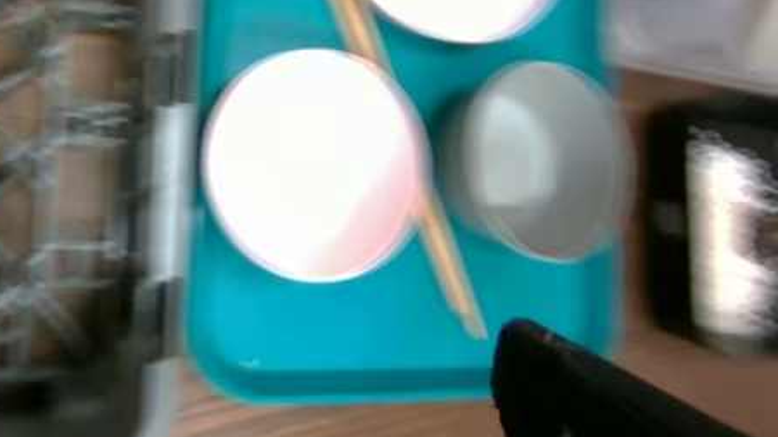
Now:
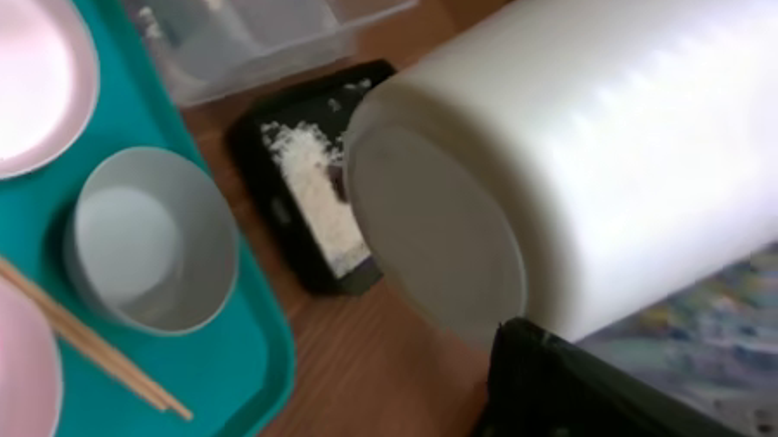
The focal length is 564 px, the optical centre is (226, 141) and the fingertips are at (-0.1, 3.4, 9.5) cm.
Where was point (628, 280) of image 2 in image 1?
out of view
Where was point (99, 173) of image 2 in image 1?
[513, 75]
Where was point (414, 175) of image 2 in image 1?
out of view
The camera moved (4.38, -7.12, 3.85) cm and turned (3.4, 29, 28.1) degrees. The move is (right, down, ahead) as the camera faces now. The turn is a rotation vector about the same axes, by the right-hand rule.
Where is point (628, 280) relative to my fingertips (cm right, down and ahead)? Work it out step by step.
In image 1: out of view, so can't triangulate
Depth ≈ 10.1 cm
Right of the camera = (x − centre x) × depth ÷ focal length = (628 − 226) × 10.1 ÷ 564 = 7.2 cm
Down from the camera = (y − centre y) × depth ÷ focal length = (280 − 141) × 10.1 ÷ 564 = 2.5 cm
From the fingertips = (right, down, depth) − fingertips = (7.2, 2.5, 10.1) − (-0.1, 3.4, 9.5) = (7.3, -0.9, 0.6) cm
Between the fingers? no
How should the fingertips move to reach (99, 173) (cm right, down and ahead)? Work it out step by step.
In image 1: (513, 75)
Lens distortion: small
Without the rotation = (513, 75) rotated by (-3.4, -29, -28.1) degrees = (166, 64)
Disparity in y = 64 − 173 = -109 px
Pixels from centre = 64 − 141 = -77 px
Depth = (focal length × move down − pixels from centre × move ahead) ÷ disparity = (564 × (-7.12) − (-77) × 3.85) ÷ (-109) = (-4015.68 − (-296.45)) ÷ (-109) = -3719.23 ÷ (-109) = 34.1 cm
Right of the camera = (x − centre x) × depth ÷ focal length = (99 − 226) × 34.1 ÷ 564 = -7.7 cm
Down from the camera = (y − centre y) × depth ÷ focal length = (173 − 141) × 34.1 ÷ 564 = 1.9 cm
From the fingertips = (right, down, depth) − fingertips = (-7.7, 1.9, 34.1) − (-0.1, 3.4, 9.5) = (-7.6, -1.5, 24.6) cm
Between the fingers? no
